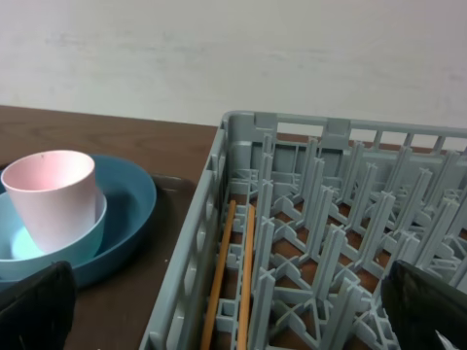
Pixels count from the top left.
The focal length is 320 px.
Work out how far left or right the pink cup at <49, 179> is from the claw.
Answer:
Left: 174 millimetres.
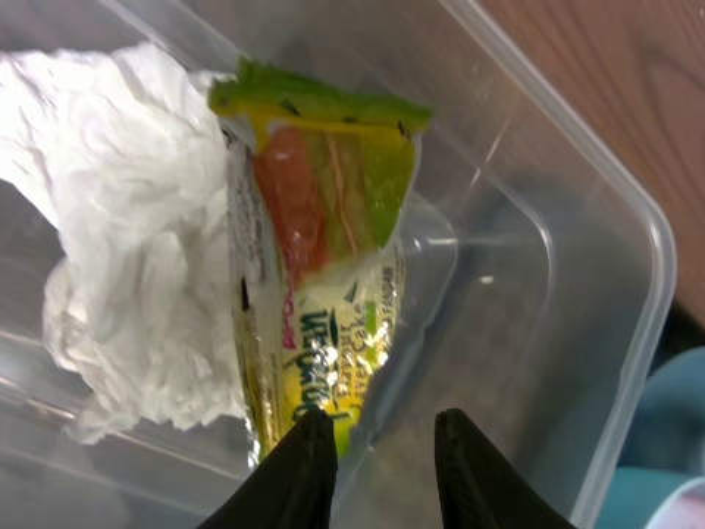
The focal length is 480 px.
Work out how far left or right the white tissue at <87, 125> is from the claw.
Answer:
Left: 77 millimetres.
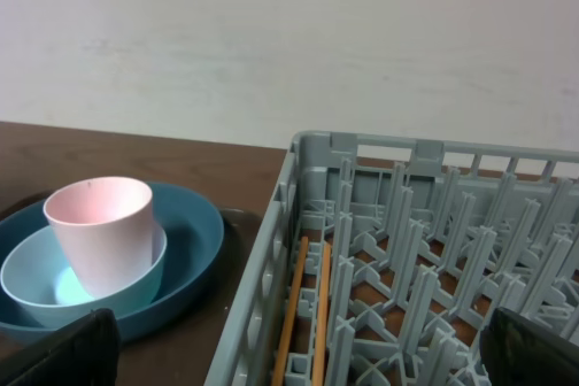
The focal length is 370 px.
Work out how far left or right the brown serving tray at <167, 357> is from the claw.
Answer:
Left: 95 millimetres.
